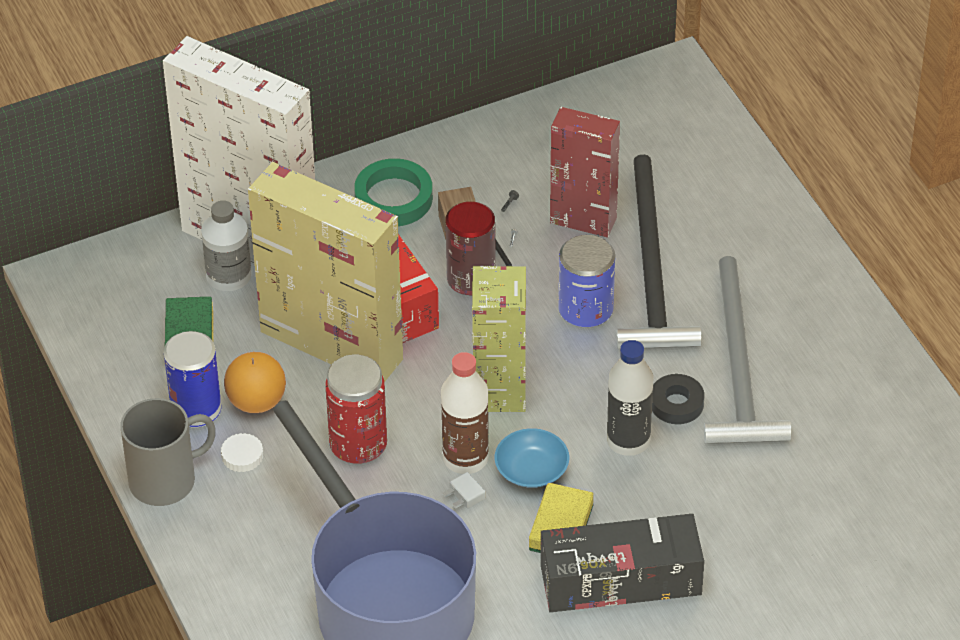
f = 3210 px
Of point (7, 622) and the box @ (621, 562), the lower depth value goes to the box @ (621, 562).
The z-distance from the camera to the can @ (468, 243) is 4.24 metres.
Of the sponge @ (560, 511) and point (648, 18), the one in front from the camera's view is the sponge @ (560, 511).
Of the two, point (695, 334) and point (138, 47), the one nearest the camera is point (695, 334).
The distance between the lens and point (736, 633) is 3.95 metres.
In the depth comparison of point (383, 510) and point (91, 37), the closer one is point (383, 510).
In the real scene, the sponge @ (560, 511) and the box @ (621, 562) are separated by 0.14 metres, point to point.
